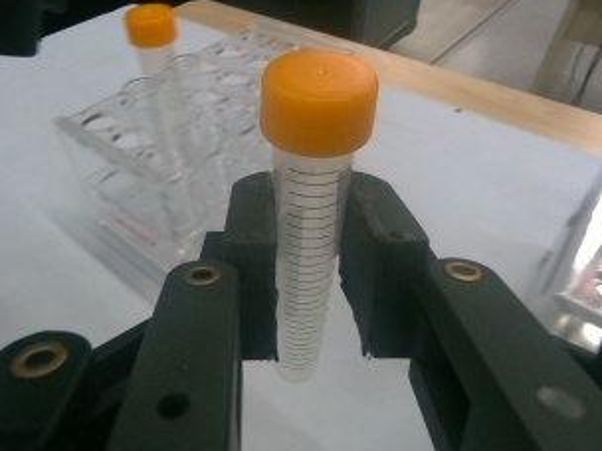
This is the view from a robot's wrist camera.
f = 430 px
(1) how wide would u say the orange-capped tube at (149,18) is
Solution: About 1.8 centimetres
